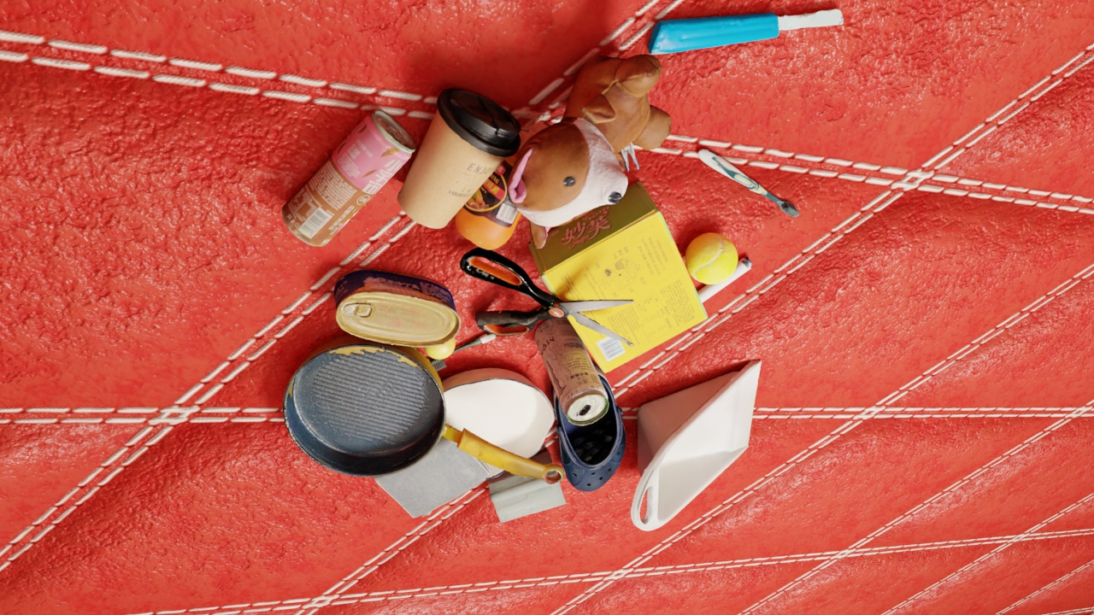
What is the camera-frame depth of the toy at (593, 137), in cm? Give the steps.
Edge pixels: (659, 62), (530, 229)
True span parallel to the image plane ≈ 21.1 cm
Span in the image = √((659 - 530)² + (229 - 62)²) = 211 px
Focal length ≈ 780 px
Depth = focal length × true span / span in the image = 780 × 21.1 / 211 = 78.0 cm
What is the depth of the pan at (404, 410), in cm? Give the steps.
Edge pixels: (301, 448), (549, 457)
True span parallel to the image plane ≈ 31.1 cm
Span in the image = √((549 - 301)² + (457 - 448)²) = 248 px
Depth = focal length × true span / span in the image = 780 × 31.1 / 248 = 97.8 cm
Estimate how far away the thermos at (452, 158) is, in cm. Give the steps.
Edge pixels: (486, 97), (431, 228)
True span parallel to the image plane ≈ 14.5 cm
Span in the image = √((486 - 431)² + (228 - 97)²) = 142 px
Depth = focal length × true span / span in the image = 780 × 14.5 / 142 = 79.6 cm
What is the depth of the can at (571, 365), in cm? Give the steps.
Edge pixels: (552, 318), (592, 423)
True span parallel to the image plane ≈ 14.3 cm
Span in the image = √((592 - 552)² + (423 - 318)²) = 112 px
Depth = focal length × true span / span in the image = 780 × 14.3 / 112 = 99.6 cm
